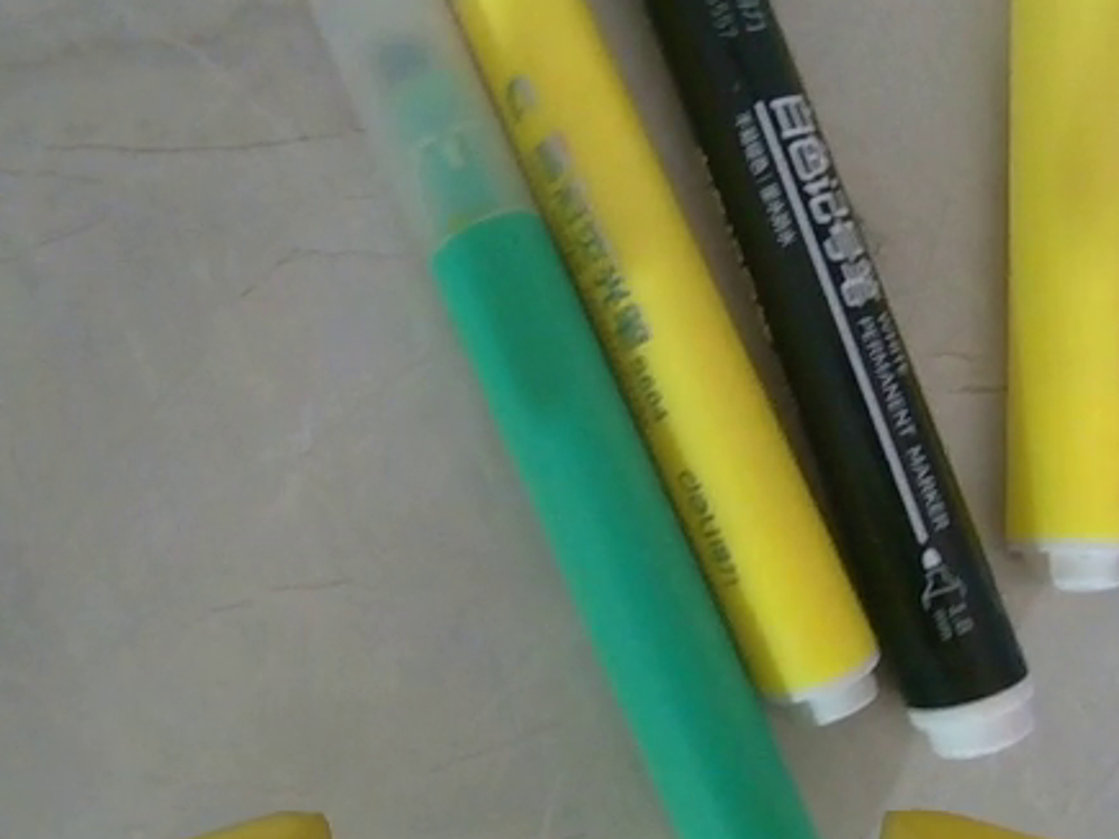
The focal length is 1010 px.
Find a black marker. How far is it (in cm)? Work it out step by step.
Position in the image: (911, 546)
Edges: (766, 318), (876, 276)
Apparent span = sqrt((876 - 766)**2 + (318 - 276)**2) = 118 px
True span ~ 1.4 cm
Distance = focal length * true span / apparent span = 1010 * 1.4 / 118 = 12.0 cm
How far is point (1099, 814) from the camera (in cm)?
13.3
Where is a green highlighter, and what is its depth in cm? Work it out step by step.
Position in the image: (626, 559)
Edges: (533, 498), (644, 449)
Apparent span = sqrt((644 - 533)**2 + (498 - 449)**2) = 121 px
True span ~ 1.4 cm
Distance = focal length * true span / apparent span = 1010 * 1.4 / 121 = 11.7 cm
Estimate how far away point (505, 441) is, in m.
0.119
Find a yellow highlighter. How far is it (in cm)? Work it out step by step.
Position in the image: (695, 392)
Edges: (587, 305), (700, 254)
Apparent span = sqrt((700 - 587)**2 + (305 - 254)**2) = 124 px
True span ~ 1.5 cm
Distance = focal length * true span / apparent span = 1010 * 1.5 / 124 = 12.2 cm
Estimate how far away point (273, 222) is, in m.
0.126
